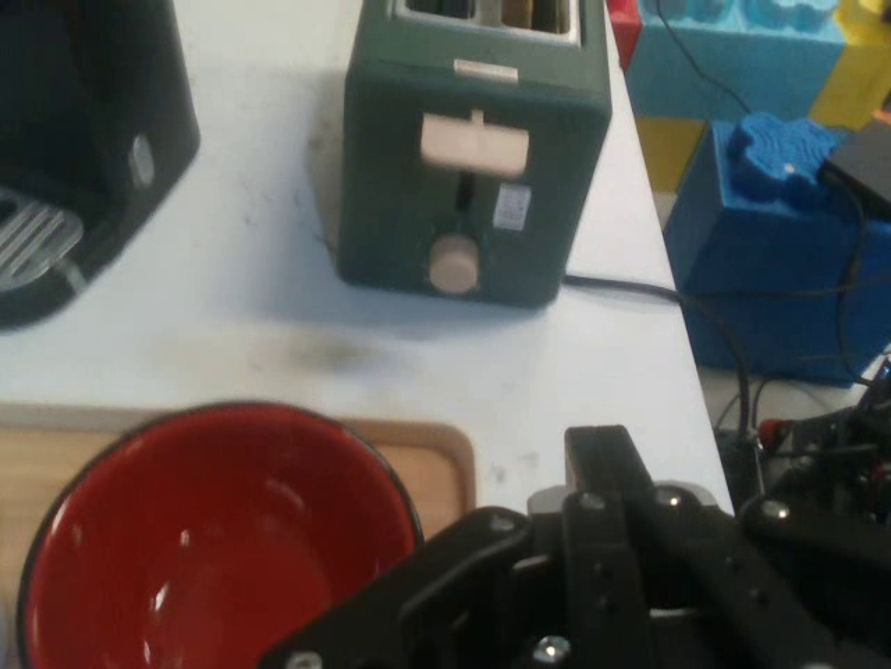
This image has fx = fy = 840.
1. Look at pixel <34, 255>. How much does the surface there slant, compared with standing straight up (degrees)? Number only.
88
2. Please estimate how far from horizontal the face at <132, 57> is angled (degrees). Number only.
87
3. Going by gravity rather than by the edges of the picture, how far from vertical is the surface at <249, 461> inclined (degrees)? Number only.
28
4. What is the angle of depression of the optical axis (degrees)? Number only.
53
